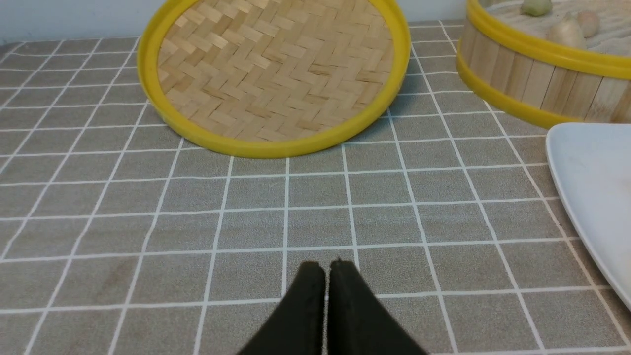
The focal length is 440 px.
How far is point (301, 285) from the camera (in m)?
0.099
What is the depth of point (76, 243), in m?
0.307
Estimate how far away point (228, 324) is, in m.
0.258
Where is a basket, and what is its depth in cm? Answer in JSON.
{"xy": [522, 79], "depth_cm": 38.8}
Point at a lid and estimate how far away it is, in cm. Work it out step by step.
Location: (276, 74)
Edge pixels: (139, 79), (403, 79)
Size in the image = 403 − 139 = 264 px
Physical size ≈ 23.9 cm
Distance from the camera = focal length × physical size / size in the image = 440 × 23.9 / 264 = 39.8 cm
